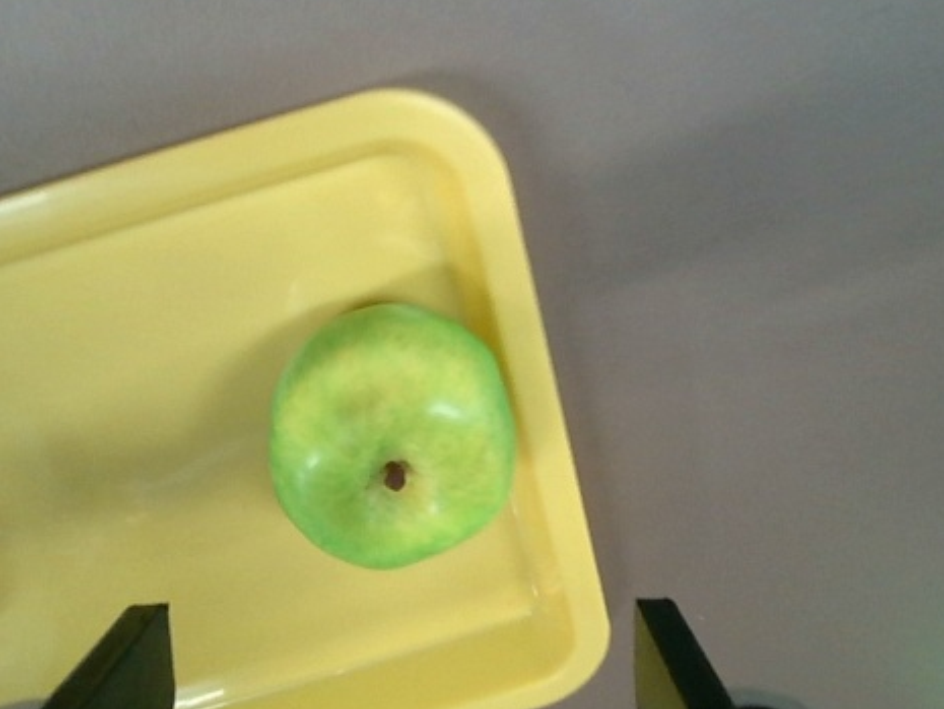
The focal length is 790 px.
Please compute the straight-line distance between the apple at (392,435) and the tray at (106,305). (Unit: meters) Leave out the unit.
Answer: 0.114
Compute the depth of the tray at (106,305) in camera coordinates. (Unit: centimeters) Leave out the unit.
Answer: 26.4
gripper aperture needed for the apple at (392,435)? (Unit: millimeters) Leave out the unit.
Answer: 74
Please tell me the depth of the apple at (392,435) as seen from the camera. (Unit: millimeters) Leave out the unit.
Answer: 225
